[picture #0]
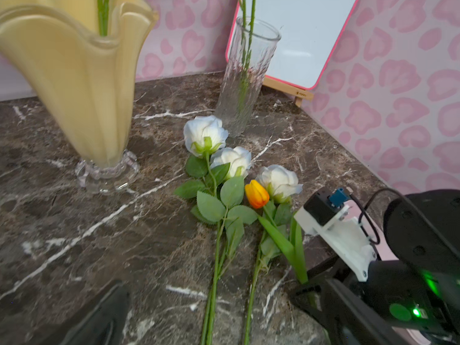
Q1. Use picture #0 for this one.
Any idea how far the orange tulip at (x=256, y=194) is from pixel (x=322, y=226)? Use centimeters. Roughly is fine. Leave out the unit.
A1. 12

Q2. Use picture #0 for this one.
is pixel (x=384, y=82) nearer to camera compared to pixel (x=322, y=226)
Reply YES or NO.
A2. NO

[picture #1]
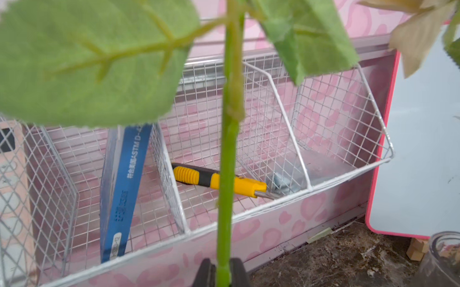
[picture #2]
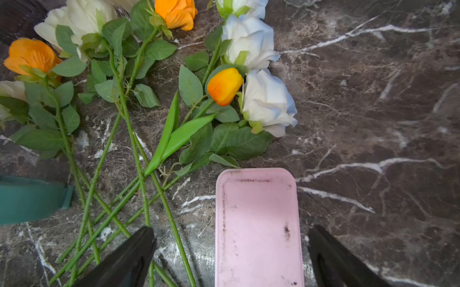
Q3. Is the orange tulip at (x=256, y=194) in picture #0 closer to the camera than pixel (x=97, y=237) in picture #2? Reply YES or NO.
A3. NO

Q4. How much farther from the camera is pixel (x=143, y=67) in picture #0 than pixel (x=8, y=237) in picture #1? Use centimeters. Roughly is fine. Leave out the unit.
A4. 37

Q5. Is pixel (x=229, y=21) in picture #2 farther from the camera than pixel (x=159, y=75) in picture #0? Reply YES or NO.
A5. NO

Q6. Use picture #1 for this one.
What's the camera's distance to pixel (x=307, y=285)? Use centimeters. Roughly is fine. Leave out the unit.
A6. 40

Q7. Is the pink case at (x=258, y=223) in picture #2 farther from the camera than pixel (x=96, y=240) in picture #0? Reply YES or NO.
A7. NO

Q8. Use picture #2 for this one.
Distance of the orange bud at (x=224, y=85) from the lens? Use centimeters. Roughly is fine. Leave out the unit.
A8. 19

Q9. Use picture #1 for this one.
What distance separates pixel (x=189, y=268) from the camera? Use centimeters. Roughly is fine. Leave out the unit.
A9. 40

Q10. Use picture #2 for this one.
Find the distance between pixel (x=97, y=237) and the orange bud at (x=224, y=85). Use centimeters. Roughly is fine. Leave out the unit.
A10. 27

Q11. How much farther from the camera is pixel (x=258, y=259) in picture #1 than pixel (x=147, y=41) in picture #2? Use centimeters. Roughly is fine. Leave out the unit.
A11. 21

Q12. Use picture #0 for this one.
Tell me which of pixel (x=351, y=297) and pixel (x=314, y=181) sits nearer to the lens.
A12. pixel (x=351, y=297)

